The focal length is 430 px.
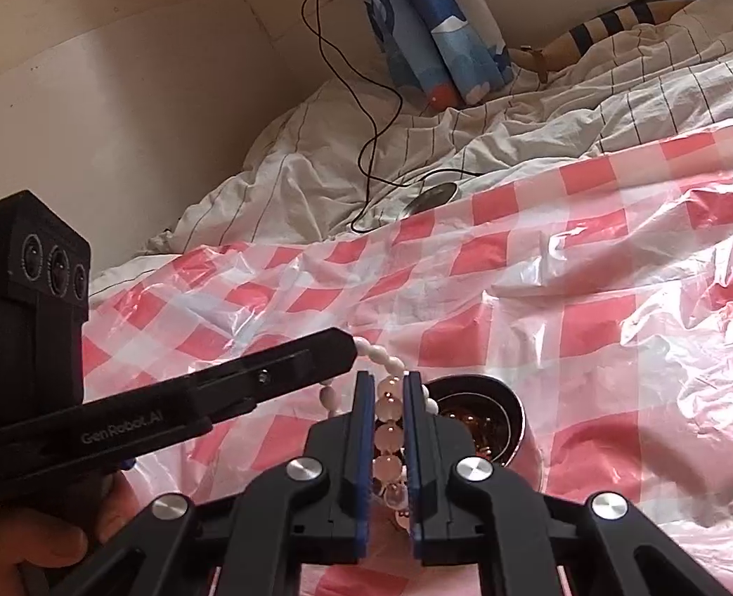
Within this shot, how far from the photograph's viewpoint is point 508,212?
0.45 metres

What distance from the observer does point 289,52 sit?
108.6 cm

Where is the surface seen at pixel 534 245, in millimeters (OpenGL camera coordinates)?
(148, 46, -360)

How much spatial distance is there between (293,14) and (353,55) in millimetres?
265

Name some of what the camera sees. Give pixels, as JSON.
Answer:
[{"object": "bracelet", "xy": [388, 436]}]

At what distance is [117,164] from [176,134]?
166mm

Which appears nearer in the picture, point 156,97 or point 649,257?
point 649,257

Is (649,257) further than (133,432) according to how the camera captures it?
Yes

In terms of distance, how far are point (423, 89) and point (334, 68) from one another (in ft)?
0.82

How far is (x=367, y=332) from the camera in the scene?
1.330 ft

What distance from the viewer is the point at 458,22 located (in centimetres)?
69.4

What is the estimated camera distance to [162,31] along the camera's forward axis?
2.776ft

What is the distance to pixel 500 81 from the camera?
29.05 inches

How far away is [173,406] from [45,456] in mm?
43

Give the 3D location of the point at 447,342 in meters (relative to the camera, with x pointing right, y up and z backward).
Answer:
(0.062, -0.035, -0.329)

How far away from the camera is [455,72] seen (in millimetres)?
727

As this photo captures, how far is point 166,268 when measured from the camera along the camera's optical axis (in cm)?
56.8

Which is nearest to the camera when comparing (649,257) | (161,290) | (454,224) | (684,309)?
(684,309)
